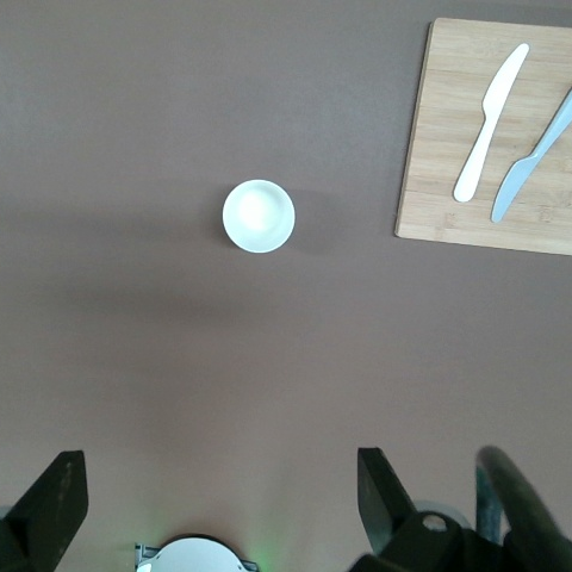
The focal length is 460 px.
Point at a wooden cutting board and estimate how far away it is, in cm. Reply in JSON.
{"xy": [565, 211], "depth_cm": 53.3}
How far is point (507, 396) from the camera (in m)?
0.61
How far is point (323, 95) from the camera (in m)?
0.53
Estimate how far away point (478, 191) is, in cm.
52.9
